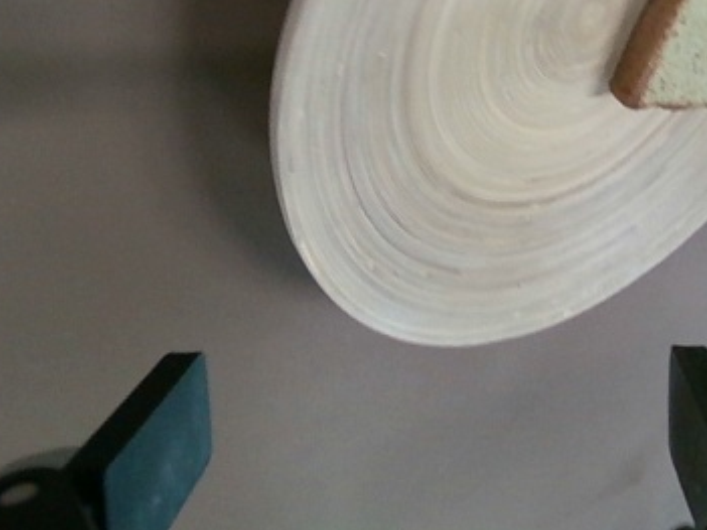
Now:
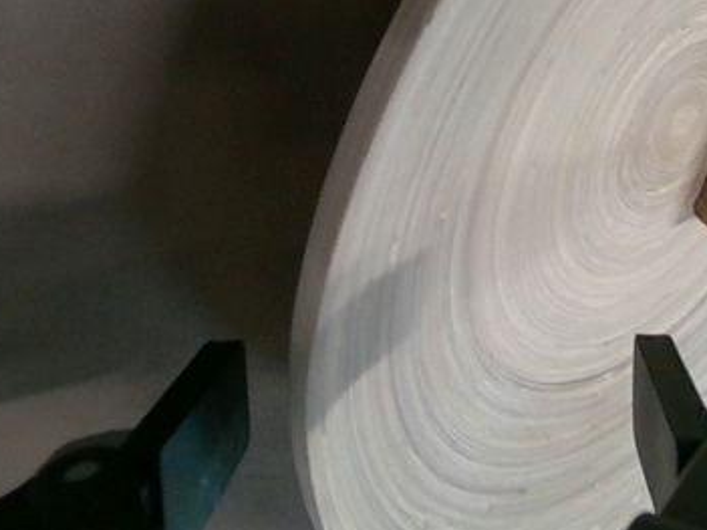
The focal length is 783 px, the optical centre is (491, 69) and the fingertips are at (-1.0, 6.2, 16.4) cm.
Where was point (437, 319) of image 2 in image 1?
[382, 126]
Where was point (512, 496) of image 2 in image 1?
[448, 273]
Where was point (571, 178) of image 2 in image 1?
[491, 46]
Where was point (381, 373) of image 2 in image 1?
[337, 152]
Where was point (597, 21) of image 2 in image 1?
out of view
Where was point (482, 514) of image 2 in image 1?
[422, 278]
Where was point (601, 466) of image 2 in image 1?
[526, 271]
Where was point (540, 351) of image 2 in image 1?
[472, 173]
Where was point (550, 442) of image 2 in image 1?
[483, 243]
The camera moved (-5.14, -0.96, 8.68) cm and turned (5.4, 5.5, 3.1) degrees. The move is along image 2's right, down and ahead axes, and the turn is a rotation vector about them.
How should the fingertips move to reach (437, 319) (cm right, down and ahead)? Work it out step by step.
Same point in image 1: (382, 126)
Lens distortion: small
Corrected for the turn = (382, 126) rotated by (-5.4, -5.5, -3.1) degrees = (308, 211)
Disparity in x = 308 - 437 = -129 px
Pixels from centre = 308 - 491 = -183 px
Depth = (focal length × move right - pixels from centre × move ahead) / disparity = (783 × (-5.14) - (-183) × 8.68) / (-129) = (-4024.62 - (-1588.44)) / (-129) = -2436.18 / (-129) = 18.9 cm
Right of the camera = (x - centre x) × depth / focal length = (437 - 491) × 18.9 / 783 = -1.3 cm
Down from the camera = (y - centre y) × depth / focal length = (319 - 69) × 18.9 / 783 = 6.0 cm
Offset = (right, down, depth) - fingertips = (-1.3, 6.0, 18.9) - (-1.0, 6.2, 16.4) = (-0.3, -0.2, 2.5) cm
If I closed now, would that point be between the fingertips? no
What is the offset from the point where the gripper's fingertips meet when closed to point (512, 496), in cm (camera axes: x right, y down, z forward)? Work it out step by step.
Same point in image 1: (448, 273)
Lens distortion: small
Corrected for the turn = (448, 273) rotated by (-5.4, -5.5, -3.1) degrees = (383, 361)
Disparity in y = 361 - 496 = -135 px
Pixels from centre = 361 - 69 = 292 px
Depth = (focal length × move down - pixels from centre × move ahead) / disparity = (783 × (-0.96) - 292 × 8.68) / (-135) = (-751.68 - 2534.56) / (-135) = -3286.24 / (-135) = 24.3 cm
Right of the camera ≈ 0.7 cm
Down from the camera ≈ 13.4 cm
Offset = (right, down, depth) - fingertips = (0.7, 13.4, 24.3) - (-1.0, 6.2, 16.4) = (1.7, 7.2, 7.9) cm
If I closed now, would that point be between the fingertips? no
